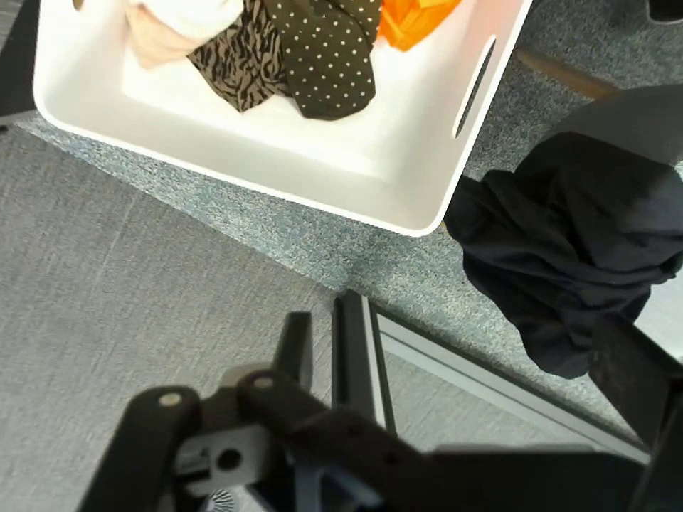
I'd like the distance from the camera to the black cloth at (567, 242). Close to 20.3 inches.
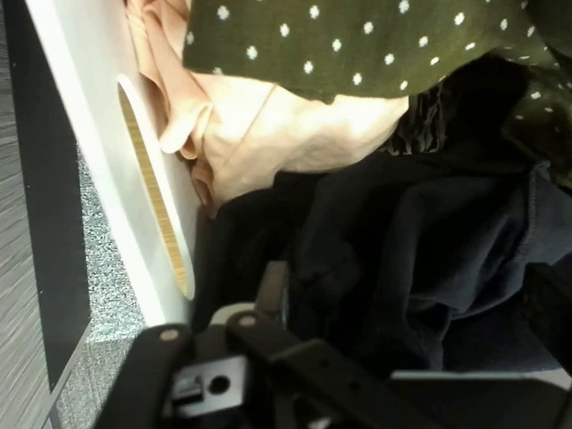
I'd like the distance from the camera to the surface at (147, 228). Close to 6.2 inches.
